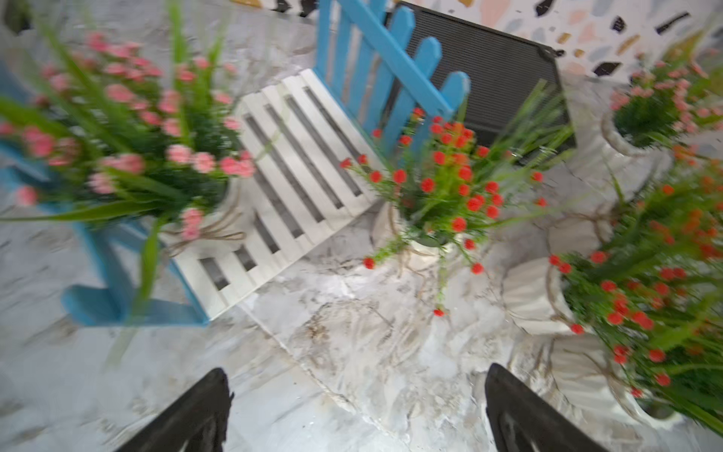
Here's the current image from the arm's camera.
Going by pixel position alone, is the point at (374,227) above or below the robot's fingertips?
In the picture, the point at (374,227) is above the robot's fingertips.
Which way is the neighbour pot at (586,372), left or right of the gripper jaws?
From what I can see, right.
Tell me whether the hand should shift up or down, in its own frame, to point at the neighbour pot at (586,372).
It's down in the gripper's frame.
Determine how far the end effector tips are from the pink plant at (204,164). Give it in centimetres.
14.2 cm, roughly.
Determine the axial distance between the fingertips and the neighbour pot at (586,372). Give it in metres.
Estimated 0.137 m.
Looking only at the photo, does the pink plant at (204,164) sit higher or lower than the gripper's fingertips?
In the photo, the pink plant at (204,164) appears higher than the gripper's fingertips.
